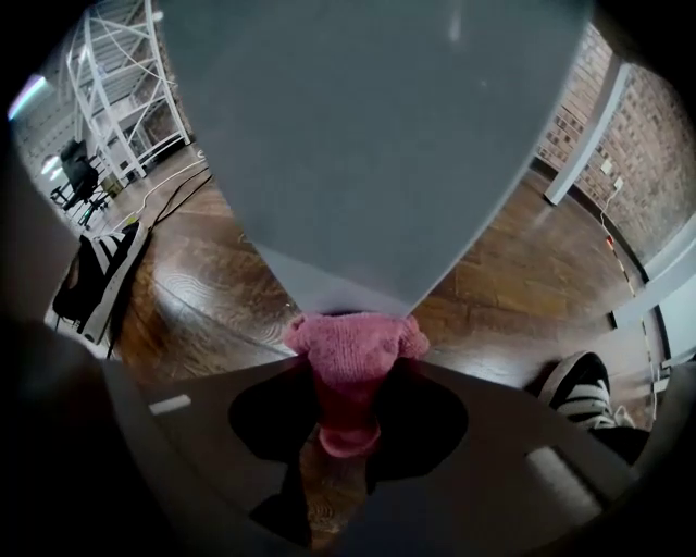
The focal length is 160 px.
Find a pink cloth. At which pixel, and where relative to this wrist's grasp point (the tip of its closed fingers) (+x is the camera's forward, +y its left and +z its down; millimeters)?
(355, 347), offset (-30, -8, -16)

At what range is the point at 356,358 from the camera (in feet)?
0.245

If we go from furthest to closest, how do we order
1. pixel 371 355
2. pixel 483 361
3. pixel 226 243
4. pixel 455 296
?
pixel 226 243 > pixel 455 296 > pixel 483 361 > pixel 371 355

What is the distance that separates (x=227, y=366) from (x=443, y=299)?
9.33 inches

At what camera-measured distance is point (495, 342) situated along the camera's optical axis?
0.453 feet

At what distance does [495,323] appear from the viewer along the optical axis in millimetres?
149

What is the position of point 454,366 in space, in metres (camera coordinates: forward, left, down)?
(0.129, -0.097, 0.089)

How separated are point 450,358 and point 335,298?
135 millimetres

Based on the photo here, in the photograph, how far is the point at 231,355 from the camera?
0.436 ft

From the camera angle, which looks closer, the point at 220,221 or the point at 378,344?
the point at 378,344

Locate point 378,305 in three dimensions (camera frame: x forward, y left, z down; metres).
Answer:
(0.081, -0.013, 0.016)

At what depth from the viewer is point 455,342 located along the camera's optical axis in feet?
0.467

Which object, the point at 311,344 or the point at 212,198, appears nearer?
the point at 311,344

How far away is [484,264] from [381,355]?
21.4 centimetres

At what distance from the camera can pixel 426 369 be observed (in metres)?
0.066

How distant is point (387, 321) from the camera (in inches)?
3.30

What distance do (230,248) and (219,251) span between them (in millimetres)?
20

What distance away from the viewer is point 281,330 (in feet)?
0.491
